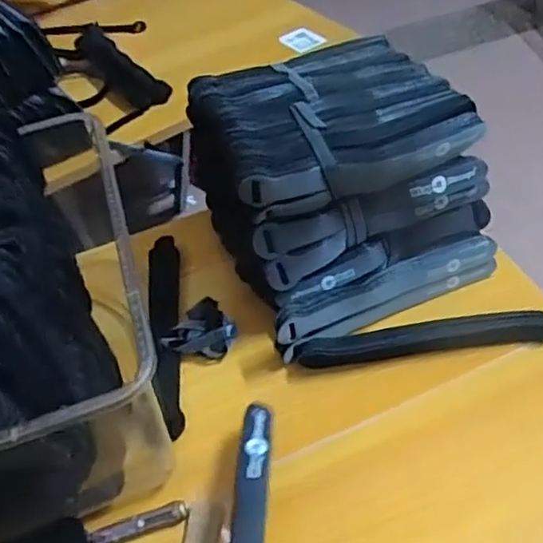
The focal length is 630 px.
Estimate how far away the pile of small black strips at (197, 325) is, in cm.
51.9
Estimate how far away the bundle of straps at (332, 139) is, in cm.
53.8
